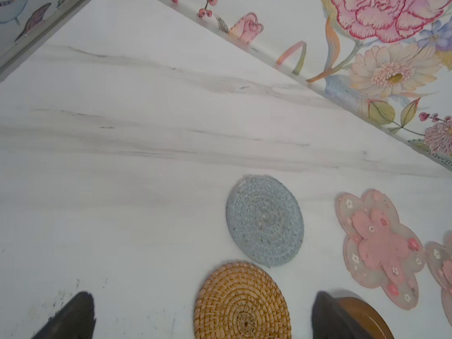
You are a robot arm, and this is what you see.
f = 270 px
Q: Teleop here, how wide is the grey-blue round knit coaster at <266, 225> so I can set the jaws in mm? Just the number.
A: 105
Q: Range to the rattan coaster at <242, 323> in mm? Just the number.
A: 270
